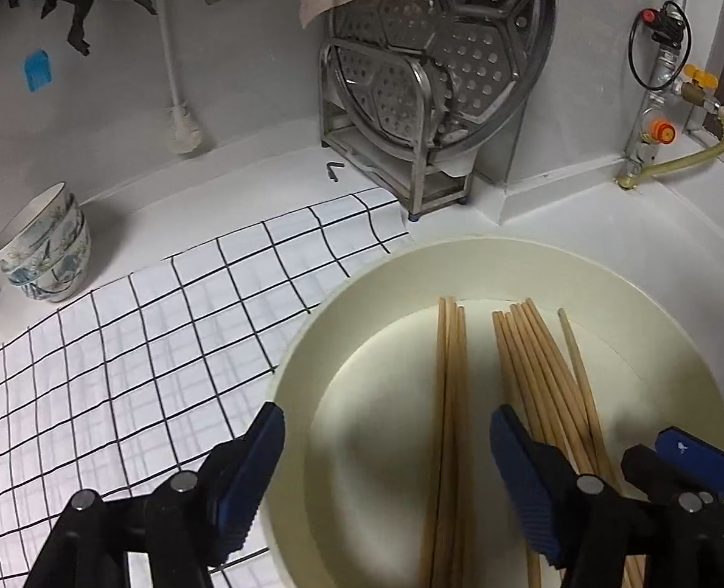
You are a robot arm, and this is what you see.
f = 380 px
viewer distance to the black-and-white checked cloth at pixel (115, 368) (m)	0.267
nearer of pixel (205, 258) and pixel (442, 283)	pixel (442, 283)
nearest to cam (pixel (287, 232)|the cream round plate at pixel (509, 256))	cream round plate at pixel (509, 256)
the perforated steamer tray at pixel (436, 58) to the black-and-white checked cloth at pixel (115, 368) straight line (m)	0.392
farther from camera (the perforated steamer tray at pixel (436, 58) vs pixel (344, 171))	pixel (344, 171)
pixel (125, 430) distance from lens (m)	0.232
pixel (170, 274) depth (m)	0.313
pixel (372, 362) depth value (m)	0.247
